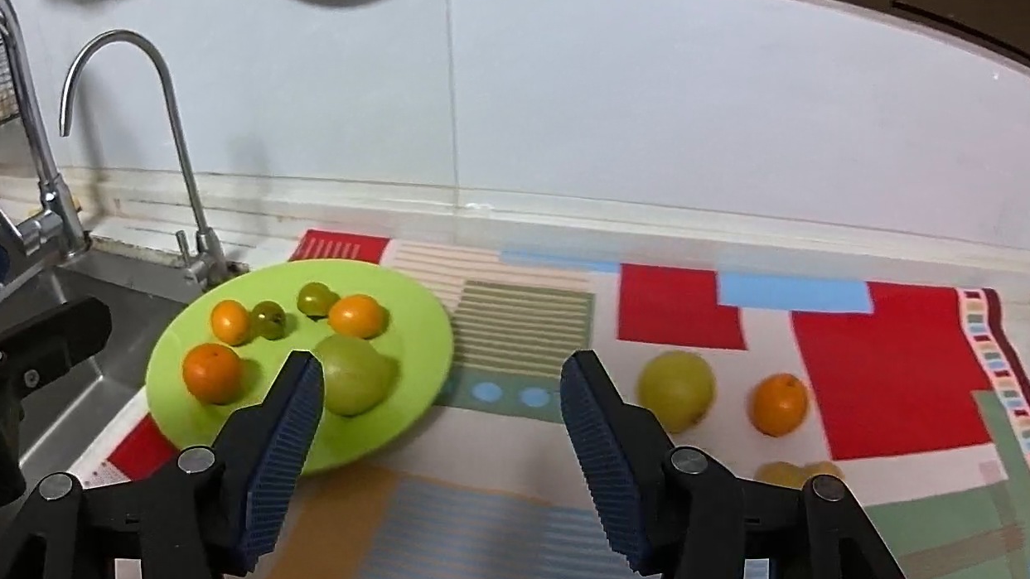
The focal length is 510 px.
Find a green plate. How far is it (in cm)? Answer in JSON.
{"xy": [418, 339], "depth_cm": 34.8}
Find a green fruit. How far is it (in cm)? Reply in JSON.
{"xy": [358, 376], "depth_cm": 28.5}
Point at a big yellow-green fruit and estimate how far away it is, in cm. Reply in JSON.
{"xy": [675, 383], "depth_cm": 26.1}
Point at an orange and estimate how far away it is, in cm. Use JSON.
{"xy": [776, 406], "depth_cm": 24.8}
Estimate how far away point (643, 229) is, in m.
0.409
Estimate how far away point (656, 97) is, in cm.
36.7
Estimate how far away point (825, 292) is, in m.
0.351
